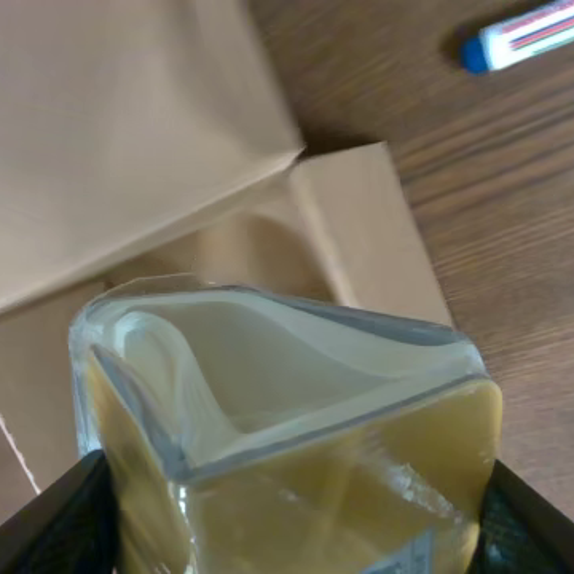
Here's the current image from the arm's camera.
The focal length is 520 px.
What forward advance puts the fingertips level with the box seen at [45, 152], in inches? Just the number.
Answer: 4.3
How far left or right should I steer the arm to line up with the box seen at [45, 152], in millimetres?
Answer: 86 left
